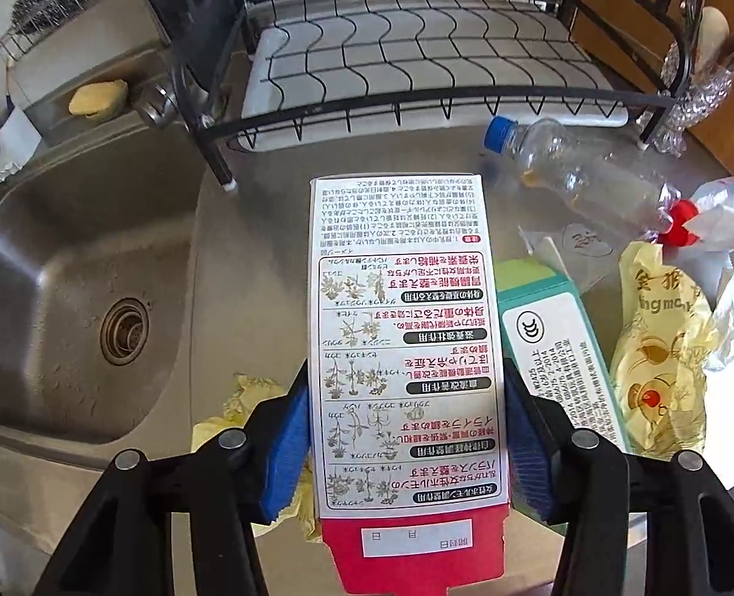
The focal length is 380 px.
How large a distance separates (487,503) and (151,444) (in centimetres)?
24.4

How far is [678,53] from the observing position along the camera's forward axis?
190 mm

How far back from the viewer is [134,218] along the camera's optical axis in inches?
20.40

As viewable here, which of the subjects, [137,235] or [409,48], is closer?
[409,48]

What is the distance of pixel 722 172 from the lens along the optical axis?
0.878 feet

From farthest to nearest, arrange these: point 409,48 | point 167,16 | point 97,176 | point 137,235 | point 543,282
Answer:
point 137,235, point 97,176, point 409,48, point 167,16, point 543,282

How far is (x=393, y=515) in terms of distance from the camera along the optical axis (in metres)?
0.093

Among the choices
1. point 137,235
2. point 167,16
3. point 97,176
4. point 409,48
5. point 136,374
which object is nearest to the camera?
point 167,16

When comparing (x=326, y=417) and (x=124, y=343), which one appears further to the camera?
(x=124, y=343)

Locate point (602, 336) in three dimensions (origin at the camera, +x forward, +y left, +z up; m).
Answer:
(0.221, -0.160, -0.029)

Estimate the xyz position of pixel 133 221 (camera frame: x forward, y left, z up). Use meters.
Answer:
(0.525, 0.392, 0.116)

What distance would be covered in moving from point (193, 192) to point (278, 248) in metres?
0.311

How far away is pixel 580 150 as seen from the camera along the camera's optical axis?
224mm

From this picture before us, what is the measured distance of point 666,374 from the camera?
0.505 feet

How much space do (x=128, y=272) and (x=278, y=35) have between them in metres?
0.447

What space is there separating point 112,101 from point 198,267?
1.052 ft

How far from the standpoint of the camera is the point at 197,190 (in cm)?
49.1

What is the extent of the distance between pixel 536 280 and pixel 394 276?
86mm

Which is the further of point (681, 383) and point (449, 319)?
point (681, 383)

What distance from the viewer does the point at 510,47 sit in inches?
11.61

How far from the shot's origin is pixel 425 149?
0.965 ft

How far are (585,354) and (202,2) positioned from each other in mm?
353

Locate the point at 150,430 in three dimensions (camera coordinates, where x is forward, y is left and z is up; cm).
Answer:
(23.9, 16.7, -10.2)
